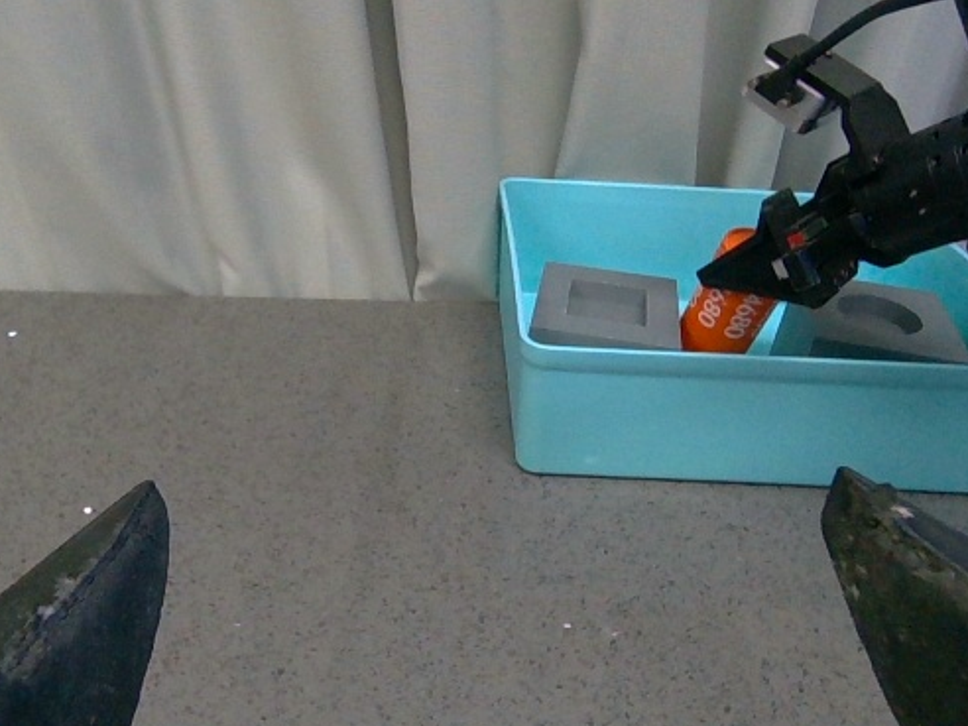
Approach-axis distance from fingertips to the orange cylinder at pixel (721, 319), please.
35.5 centimeters

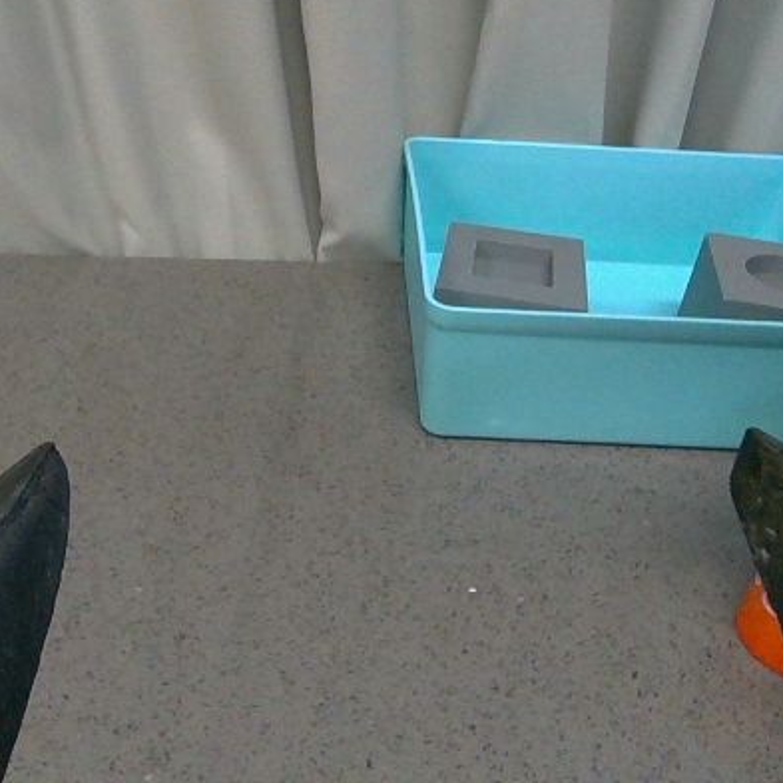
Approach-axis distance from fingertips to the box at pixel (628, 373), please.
29.2 centimeters

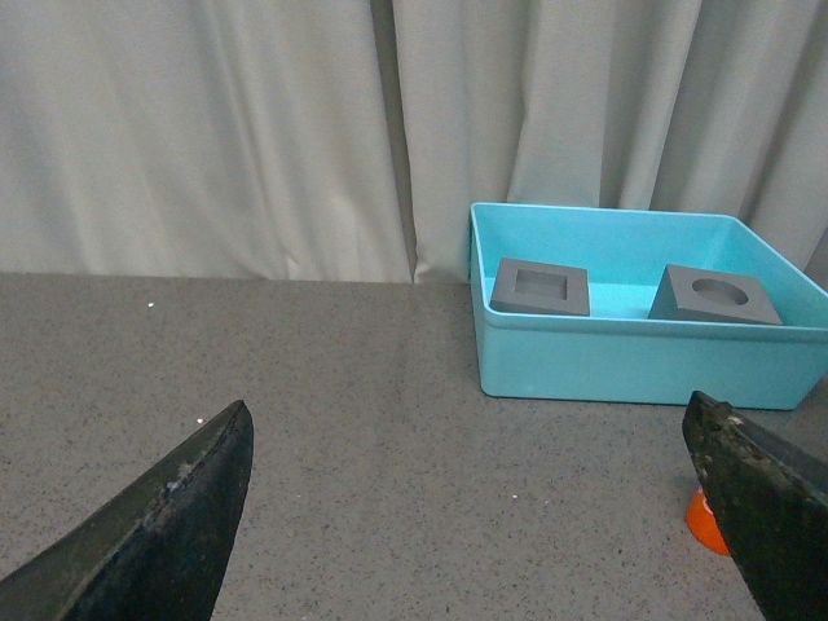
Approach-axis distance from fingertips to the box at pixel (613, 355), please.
29.1 centimeters

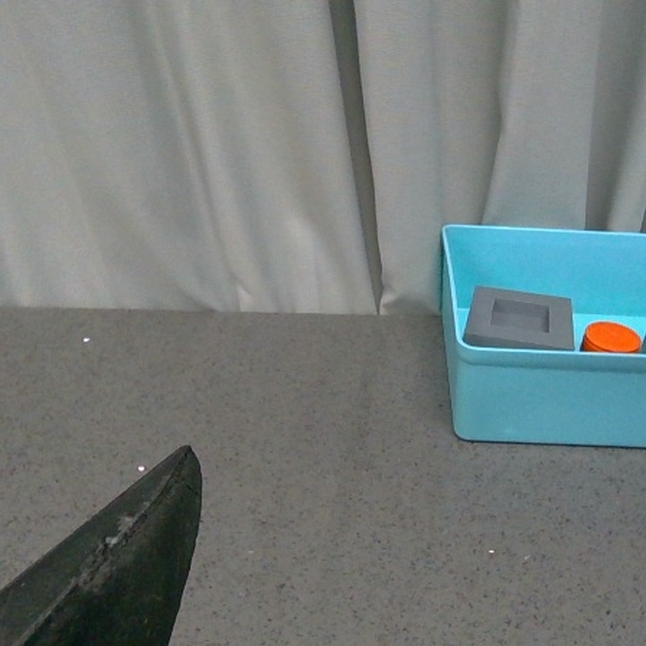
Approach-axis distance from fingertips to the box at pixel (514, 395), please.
29.7 centimeters

